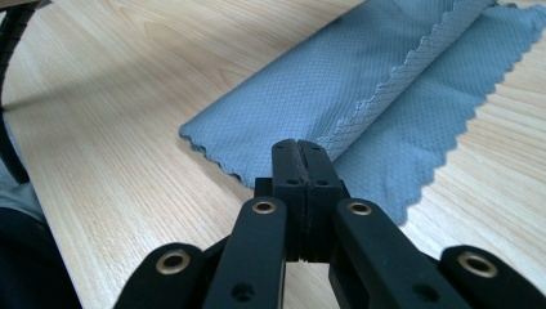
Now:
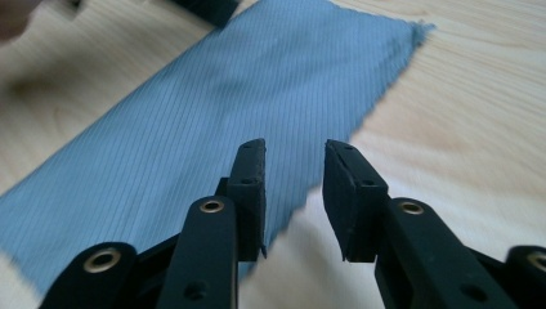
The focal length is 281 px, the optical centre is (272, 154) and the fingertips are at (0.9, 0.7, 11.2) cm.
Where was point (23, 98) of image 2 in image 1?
[193, 64]
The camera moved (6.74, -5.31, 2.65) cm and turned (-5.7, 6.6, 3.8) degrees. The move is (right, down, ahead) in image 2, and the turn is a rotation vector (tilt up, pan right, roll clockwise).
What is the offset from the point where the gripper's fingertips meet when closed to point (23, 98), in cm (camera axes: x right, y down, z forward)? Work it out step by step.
Match in image 1: (193, 64)
Lens distortion: small
Corrected for the turn = (193, 64) rotated by (5.7, -6.6, -3.8) degrees = (146, 34)
Disparity in x = 146 − 23 = 123 px
Pixels from centre = 146 − 272 = -126 px
Depth = (focal length × move right − pixels from centre × move ahead) ÷ disparity = (281 × 6.74 − (-126) × 2.65) ÷ 123 = (1893.94 − (-333.9)) ÷ 123 = 2227.84 ÷ 123 = 18.1 cm
Right of the camera ≈ -16.2 cm
Down from the camera ≈ -3.6 cm
Offset = (right, down, depth) − fingertips = (-16.2, -3.6, 18.1) − (0.9, 0.7, 11.2) = (-17.1, -4.3, 6.9) cm
Between the fingers? no
